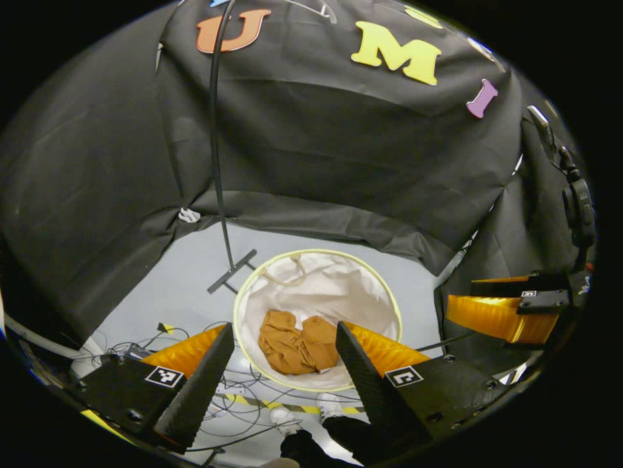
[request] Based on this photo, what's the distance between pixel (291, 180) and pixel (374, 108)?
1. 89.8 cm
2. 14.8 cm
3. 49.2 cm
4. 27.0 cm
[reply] 3
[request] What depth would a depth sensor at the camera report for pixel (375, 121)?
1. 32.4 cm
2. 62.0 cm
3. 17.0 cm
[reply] 2
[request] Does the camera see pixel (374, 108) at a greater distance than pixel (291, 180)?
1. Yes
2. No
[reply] 2
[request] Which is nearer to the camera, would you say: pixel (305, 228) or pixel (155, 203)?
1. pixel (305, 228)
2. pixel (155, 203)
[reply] 2
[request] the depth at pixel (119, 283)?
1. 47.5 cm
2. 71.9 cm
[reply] 2
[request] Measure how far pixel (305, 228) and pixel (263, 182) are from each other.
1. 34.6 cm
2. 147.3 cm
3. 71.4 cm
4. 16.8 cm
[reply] 1
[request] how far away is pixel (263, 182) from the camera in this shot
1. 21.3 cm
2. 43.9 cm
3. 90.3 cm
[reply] 3
